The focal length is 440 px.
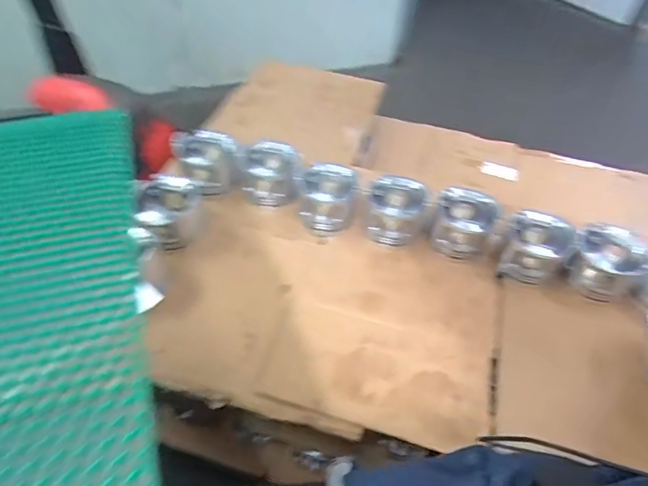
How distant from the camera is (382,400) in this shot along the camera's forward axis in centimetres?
60.8

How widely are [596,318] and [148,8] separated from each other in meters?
1.744

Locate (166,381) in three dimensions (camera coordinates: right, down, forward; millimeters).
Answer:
(-226, 198, 626)

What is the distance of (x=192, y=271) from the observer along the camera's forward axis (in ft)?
2.368

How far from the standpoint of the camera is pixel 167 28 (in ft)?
5.595

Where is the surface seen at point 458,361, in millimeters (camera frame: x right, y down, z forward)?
(206, 182, 668)

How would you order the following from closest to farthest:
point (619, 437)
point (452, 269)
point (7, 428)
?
1. point (7, 428)
2. point (619, 437)
3. point (452, 269)

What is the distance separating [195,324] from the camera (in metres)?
0.672

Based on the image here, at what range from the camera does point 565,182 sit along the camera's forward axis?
1.272 meters

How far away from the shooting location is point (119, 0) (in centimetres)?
158.0

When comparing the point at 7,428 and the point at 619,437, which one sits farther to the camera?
the point at 619,437

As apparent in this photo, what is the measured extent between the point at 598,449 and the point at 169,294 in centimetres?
66.9

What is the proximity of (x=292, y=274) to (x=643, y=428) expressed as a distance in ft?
1.862

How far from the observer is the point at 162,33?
5.666 ft

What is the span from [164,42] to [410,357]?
1668 mm

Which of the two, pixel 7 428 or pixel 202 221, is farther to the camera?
pixel 202 221

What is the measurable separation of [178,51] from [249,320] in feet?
5.011

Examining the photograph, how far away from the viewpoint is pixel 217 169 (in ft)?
2.651

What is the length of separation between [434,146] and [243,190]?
2.188 feet

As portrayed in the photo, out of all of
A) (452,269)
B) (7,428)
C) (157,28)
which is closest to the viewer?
(7,428)

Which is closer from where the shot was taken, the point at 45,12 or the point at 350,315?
the point at 350,315

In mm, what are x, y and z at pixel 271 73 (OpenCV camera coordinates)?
(-137, -447, 1152)

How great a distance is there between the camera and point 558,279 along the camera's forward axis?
0.753 m
